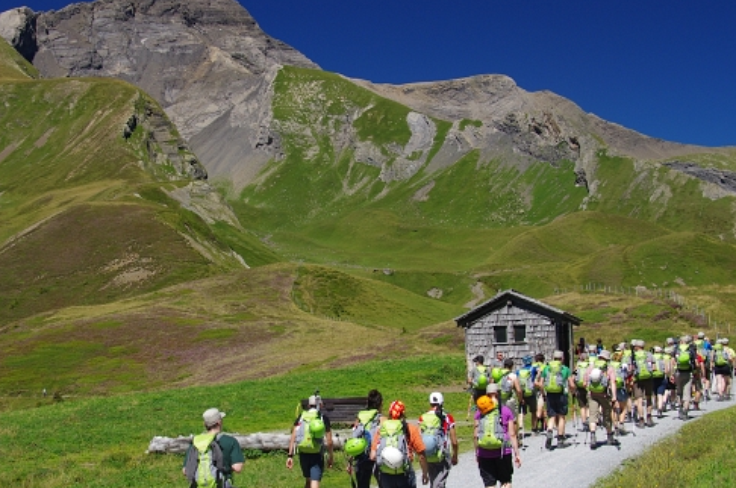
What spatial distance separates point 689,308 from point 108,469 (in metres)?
61.1

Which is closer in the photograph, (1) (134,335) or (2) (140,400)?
(2) (140,400)

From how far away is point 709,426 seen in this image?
970 inches

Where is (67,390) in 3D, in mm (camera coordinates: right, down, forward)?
(-21765, 10589, 56941)

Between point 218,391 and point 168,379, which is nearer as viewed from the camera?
point 218,391

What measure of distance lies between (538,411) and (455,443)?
996 cm

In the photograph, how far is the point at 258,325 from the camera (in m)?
75.0

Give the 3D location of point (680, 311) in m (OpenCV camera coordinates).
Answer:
(25.58, 5.73, 70.87)

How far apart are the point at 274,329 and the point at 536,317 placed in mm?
30292

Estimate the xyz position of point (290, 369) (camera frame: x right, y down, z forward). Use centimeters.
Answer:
(-550, 882, 5702)

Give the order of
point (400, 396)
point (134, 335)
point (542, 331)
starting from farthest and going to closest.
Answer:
point (134, 335) → point (542, 331) → point (400, 396)

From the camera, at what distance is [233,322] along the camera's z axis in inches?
3028

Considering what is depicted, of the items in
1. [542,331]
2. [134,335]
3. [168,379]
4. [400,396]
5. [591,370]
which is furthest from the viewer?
[134,335]

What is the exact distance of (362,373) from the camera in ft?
164

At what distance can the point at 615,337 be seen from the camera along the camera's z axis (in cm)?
6088

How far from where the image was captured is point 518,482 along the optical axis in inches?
773

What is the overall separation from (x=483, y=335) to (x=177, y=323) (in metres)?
35.3

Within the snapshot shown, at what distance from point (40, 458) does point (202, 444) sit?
1856 centimetres

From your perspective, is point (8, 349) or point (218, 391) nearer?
point (218, 391)

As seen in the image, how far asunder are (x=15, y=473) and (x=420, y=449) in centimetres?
1665

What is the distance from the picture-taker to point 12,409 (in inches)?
1809

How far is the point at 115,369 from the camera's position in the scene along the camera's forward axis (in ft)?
204

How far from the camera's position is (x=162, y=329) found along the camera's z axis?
73456mm
